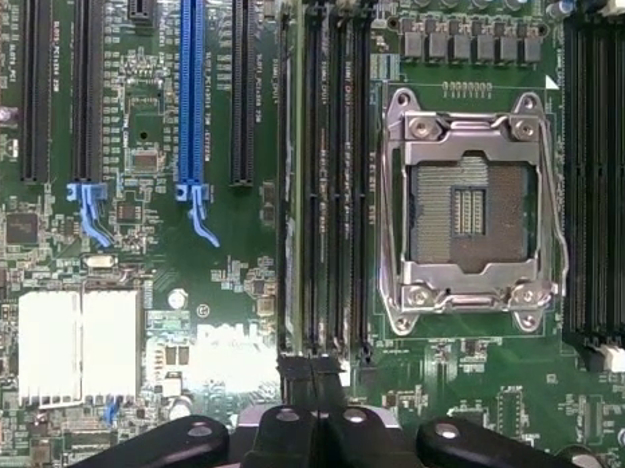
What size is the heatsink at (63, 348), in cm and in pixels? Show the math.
Real size ≈ 4.5 cm
Edge pixels: (19, 348), (140, 348)
Size in pixels = 140 − 19 = 121 px
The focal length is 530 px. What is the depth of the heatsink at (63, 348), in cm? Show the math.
Depth = focal length × real size / size in pixels = 530 × 4.5 / 121 = 19.7 cm
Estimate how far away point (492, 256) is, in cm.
22.4
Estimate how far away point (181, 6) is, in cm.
21.2
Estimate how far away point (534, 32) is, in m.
0.229
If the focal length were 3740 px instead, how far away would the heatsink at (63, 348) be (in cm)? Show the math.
Depth = focal length × real size / size in pixels = 3740 × 4.5 / 121 = 139.1 cm
